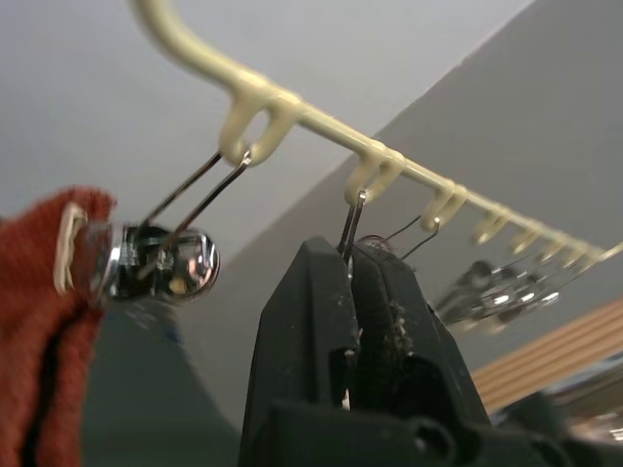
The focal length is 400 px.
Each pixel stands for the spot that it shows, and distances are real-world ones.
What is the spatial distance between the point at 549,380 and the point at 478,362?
7.3 cm

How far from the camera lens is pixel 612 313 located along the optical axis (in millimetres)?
389

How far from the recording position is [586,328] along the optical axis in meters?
0.401

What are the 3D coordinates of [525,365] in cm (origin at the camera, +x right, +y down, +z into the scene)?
(23.1, 14.3, 43.4)

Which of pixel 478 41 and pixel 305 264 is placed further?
pixel 478 41

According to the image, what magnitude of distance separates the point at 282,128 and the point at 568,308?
43.0 cm

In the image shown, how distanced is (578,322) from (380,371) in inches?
16.92

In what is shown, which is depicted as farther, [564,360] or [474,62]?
[474,62]

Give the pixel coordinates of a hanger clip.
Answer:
[354,219]

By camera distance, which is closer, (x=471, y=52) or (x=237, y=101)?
(x=237, y=101)

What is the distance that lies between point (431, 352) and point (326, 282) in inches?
0.86

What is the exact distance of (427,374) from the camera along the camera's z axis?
0.212 ft

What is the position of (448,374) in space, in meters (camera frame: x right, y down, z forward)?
(0.022, 0.022, 0.063)

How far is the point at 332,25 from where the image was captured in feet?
2.575

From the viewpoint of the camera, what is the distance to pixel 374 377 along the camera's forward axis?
6.9cm

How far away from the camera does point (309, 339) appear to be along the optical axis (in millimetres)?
66

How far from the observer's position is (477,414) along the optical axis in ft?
0.201

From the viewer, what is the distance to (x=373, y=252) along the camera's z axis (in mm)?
90
